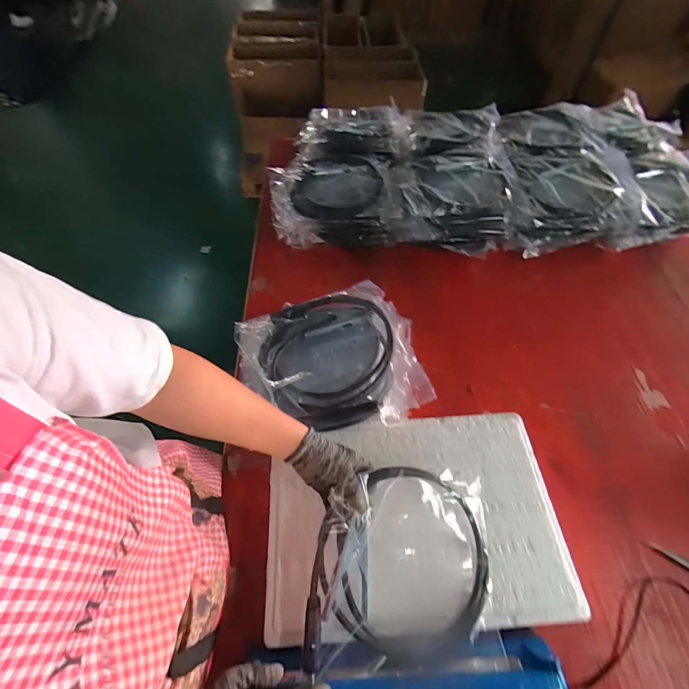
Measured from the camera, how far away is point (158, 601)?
28.1cm

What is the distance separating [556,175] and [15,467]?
3.351ft

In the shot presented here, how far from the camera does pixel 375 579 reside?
0.448m

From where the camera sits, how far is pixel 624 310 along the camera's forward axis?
0.745 meters

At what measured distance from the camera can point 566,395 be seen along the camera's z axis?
653 millimetres

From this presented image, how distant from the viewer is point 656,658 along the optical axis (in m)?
0.459

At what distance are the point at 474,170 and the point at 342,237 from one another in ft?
1.184

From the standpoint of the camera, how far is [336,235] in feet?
2.652

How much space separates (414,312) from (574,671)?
0.620m

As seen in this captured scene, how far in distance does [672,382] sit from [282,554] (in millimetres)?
802

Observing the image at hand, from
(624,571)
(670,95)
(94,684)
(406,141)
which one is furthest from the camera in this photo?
(670,95)

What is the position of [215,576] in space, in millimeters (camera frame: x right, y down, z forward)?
(-149, 268, 388)

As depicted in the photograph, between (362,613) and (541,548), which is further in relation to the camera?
(541,548)

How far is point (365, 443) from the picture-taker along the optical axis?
558 mm

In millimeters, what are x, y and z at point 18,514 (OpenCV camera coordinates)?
(-169, 88, 174)

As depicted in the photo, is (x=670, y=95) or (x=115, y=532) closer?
(x=115, y=532)

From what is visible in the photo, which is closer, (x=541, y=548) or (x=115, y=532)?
(x=115, y=532)

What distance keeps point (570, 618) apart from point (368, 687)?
279mm

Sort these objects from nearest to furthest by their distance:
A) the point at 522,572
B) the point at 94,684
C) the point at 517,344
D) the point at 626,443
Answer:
the point at 94,684 < the point at 522,572 < the point at 626,443 < the point at 517,344

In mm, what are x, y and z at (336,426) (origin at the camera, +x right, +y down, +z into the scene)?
(-14, 132, 539)

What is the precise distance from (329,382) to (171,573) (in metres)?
0.330

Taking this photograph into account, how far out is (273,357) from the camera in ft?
1.978

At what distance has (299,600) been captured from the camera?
0.441m
